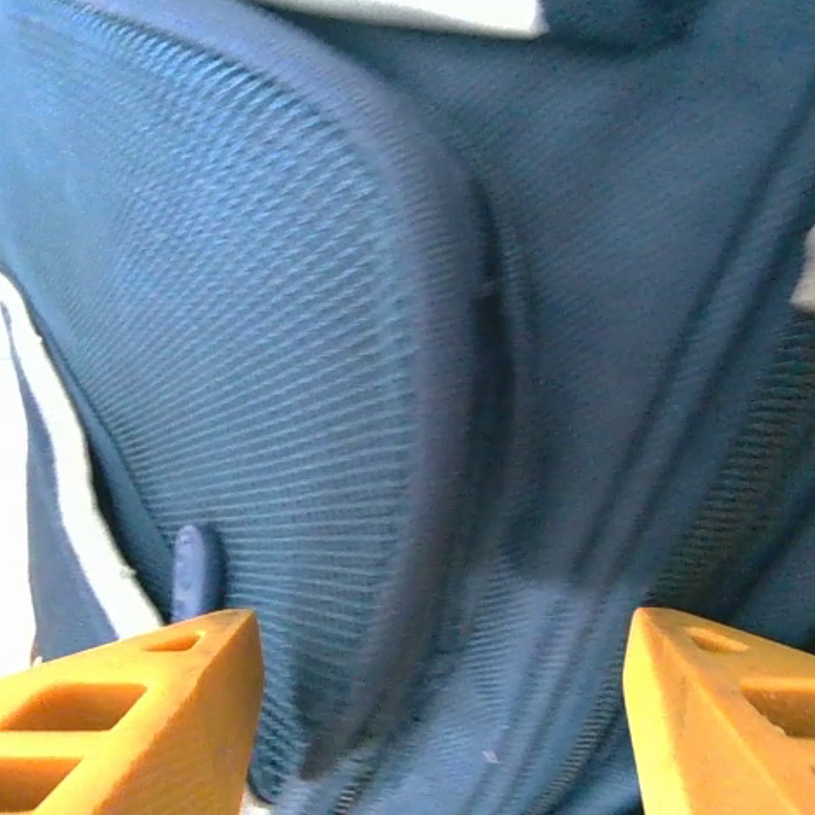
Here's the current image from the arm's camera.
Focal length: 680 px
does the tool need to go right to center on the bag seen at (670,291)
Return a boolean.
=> True
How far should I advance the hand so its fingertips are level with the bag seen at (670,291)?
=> Estimated 0.4 in.
